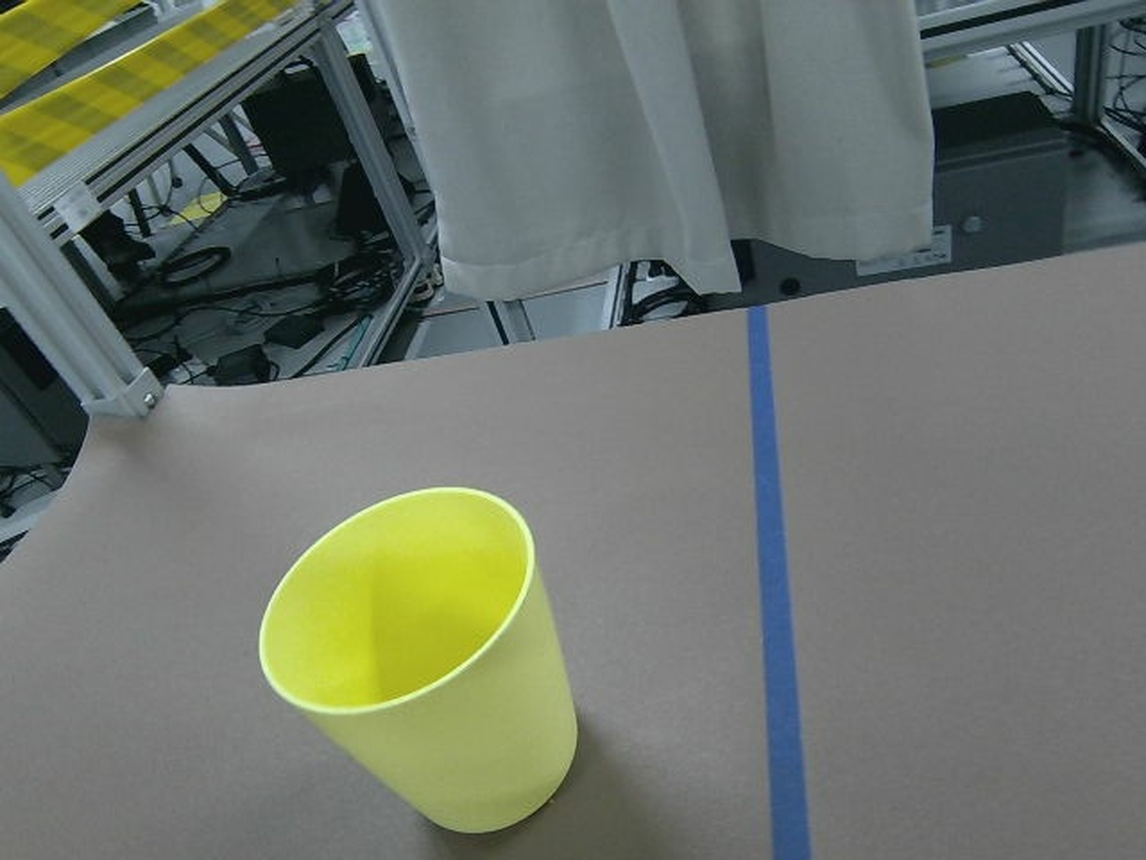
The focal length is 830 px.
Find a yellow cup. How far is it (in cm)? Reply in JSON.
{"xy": [407, 635], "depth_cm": 27.8}
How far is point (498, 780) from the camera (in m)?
0.237
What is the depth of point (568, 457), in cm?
39.8
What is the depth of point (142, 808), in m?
0.299
